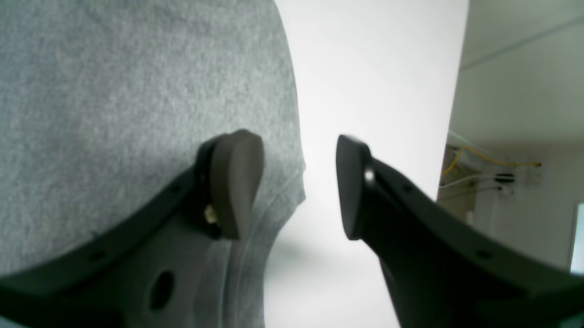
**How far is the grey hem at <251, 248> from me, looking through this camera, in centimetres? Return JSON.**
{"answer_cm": 19.9}

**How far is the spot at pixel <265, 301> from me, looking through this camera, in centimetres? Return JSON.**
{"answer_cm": 20.0}

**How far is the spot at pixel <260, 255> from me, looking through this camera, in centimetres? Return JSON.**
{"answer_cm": 20.1}

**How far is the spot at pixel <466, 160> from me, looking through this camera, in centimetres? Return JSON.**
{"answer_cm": 134.6}

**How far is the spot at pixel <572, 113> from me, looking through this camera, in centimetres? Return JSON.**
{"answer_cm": 82.8}

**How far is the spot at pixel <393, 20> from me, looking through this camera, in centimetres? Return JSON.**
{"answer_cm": 27.0}

